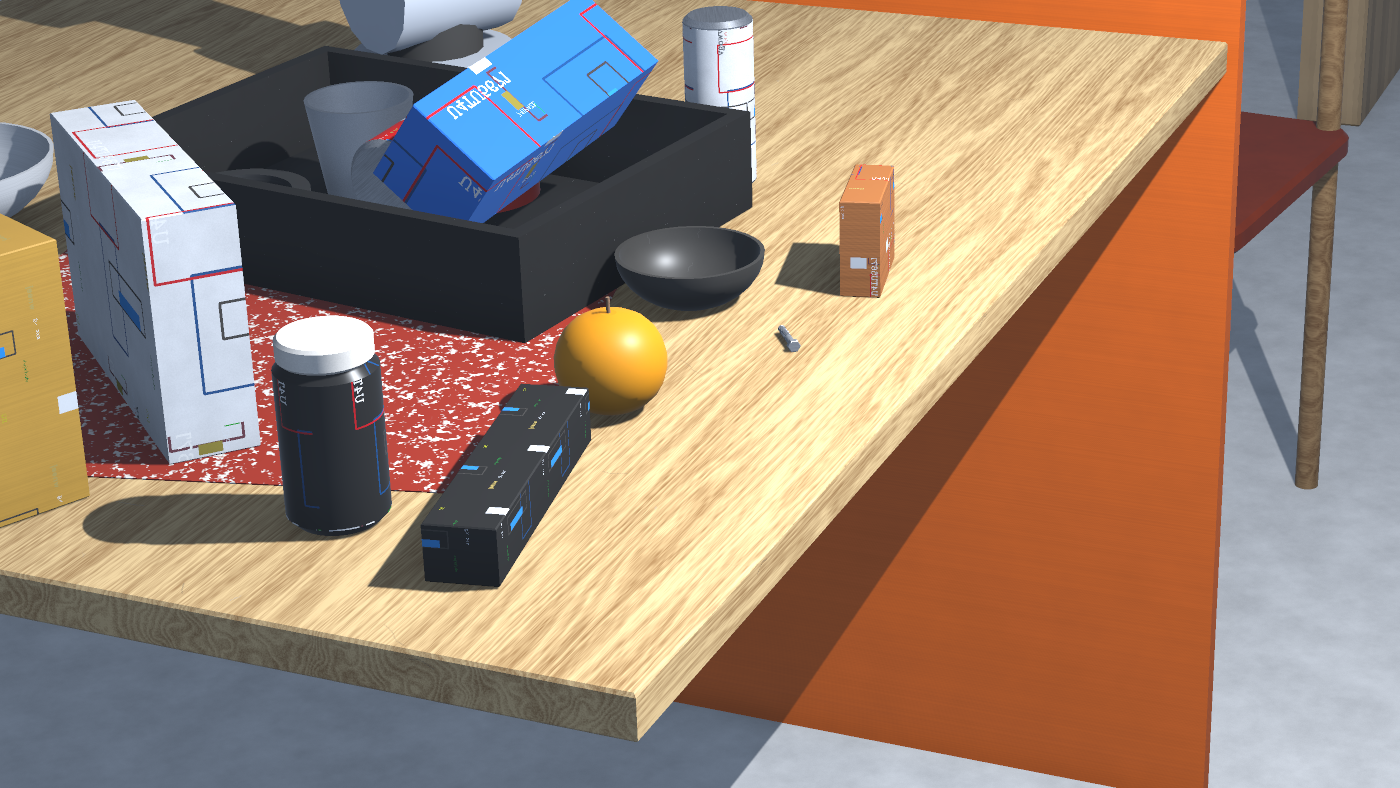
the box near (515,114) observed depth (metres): 1.92
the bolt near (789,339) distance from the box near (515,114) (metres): 0.26
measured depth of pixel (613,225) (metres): 1.92
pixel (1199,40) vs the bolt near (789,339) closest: bolt near (789,339)
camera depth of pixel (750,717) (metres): 2.93
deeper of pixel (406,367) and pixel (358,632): pixel (406,367)
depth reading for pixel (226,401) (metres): 1.69
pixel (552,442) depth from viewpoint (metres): 1.61
